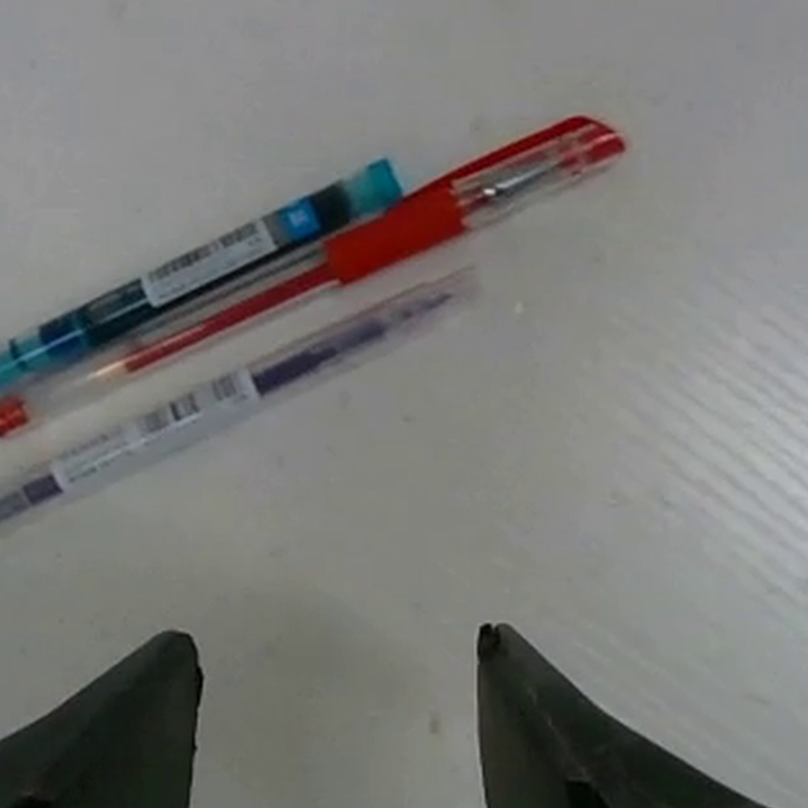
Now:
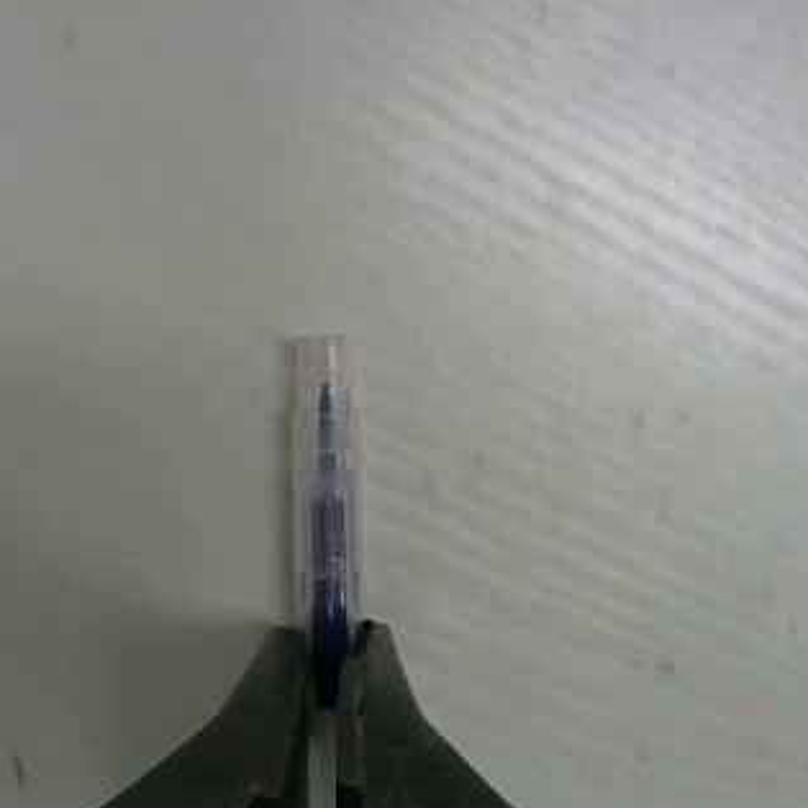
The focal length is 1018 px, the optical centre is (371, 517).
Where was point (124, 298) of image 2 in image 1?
[603, 430]
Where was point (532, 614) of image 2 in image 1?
out of view
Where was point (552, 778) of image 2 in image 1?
out of view
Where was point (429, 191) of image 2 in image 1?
out of view
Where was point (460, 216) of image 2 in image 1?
out of view
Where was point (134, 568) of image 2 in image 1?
[562, 609]
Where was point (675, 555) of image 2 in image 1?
out of view
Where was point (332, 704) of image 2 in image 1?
on the gripper
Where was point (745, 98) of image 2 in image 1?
out of view
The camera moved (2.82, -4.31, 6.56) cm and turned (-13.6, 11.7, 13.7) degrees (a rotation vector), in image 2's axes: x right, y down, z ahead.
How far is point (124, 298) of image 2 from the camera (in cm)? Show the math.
Same point in image 1: (603, 430)
Lens distortion: small
Corrected for the turn = (603, 430) rotated by (13.6, -11.7, -13.7) degrees = (342, 153)
Disparity in x = 342 - 124 = 218 px
Pixels from centre = 342 - 371 = -29 px
Depth = (focal length * move right - pixels from centre * move ahead) / disparity = (1018 * 2.82 - (-29) * 6.56) / 218 = (2870.76 - (-190.24)) / 218 = 3061 / 218 = 14.0 cm
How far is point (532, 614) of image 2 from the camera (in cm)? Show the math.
Same point in image 1: out of view, so can't triangulate
Depth ≈ 15.4 cm
